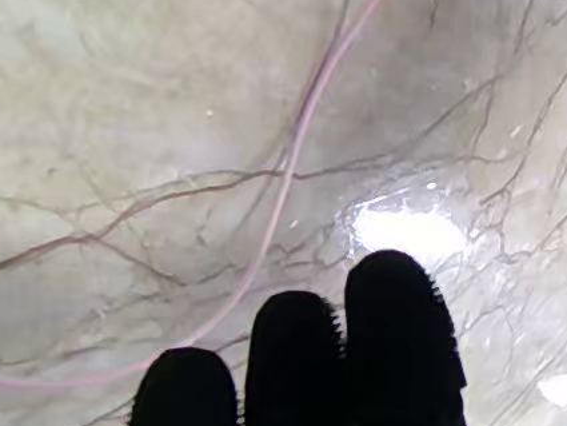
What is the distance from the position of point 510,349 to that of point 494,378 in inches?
0.83

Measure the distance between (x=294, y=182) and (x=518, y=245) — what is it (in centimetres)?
17.2

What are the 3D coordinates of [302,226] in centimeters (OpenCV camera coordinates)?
(0.7, 0.5, 24.3)

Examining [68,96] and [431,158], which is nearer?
[68,96]

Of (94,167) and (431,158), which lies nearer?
(94,167)

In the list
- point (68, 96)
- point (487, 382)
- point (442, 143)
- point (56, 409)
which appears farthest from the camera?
point (487, 382)

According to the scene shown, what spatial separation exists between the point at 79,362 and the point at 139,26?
89 mm

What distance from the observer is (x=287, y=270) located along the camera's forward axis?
0.811 feet

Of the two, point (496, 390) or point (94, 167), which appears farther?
point (496, 390)

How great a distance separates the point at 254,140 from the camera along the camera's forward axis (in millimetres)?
213

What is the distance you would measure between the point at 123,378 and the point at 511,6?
183 millimetres

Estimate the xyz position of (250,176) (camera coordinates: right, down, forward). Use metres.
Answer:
(-0.008, -0.010, 0.219)

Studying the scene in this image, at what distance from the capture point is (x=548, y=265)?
0.396 metres

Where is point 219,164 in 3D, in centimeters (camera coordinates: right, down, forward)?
(-1.5, -1.2, 21.0)

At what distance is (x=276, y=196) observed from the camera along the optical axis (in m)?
0.229

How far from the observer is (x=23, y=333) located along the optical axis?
193 millimetres

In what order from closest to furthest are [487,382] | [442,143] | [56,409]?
[56,409], [442,143], [487,382]

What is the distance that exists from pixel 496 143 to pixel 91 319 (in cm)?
17.8

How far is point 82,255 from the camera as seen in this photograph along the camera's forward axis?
0.194 meters

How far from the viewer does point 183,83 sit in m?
0.191

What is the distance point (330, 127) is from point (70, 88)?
0.268 feet

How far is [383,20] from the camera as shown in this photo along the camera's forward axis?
0.225 meters

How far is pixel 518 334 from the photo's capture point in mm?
413
